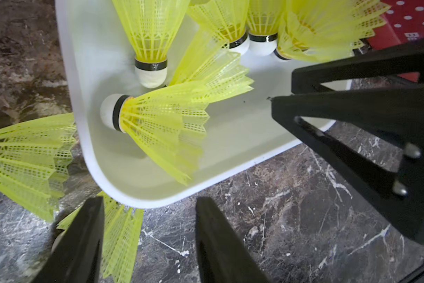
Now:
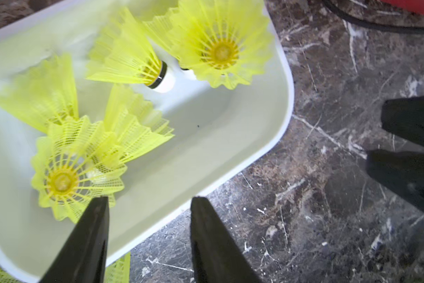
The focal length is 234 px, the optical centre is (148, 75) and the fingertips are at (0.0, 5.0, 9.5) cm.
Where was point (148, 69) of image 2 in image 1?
[233, 29]
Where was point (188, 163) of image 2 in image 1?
[219, 140]
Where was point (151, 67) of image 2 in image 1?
[237, 28]
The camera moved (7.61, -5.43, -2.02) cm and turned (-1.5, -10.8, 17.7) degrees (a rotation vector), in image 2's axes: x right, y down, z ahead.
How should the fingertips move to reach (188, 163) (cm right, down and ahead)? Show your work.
In image 1: (219, 140)
Lens distortion: small
Without the rotation = (219, 140) rotated by (1.5, 10.8, -17.7) degrees = (287, 105)
Parallax in x = 287 - 188 = 99 px
Pixels from centre = 287 - 148 = 139 px
Depth = (focal length * move right - pixels from centre * move ahead) / parallax = (234 * 7.61 - 139 * (-2.02)) / 99 = (1780.74 - (-280.78)) / 99 = 2061.52 / 99 = 20.8 cm
Right of the camera ≈ 3.6 cm
Down from the camera ≈ 7.4 cm
From the fingertips = (right, down, depth) - fingertips = (3.6, 7.4, 20.8) - (0.0, 5.0, 9.5) = (3.6, 2.4, 11.3) cm
If I closed now, would that point be between the fingertips? no
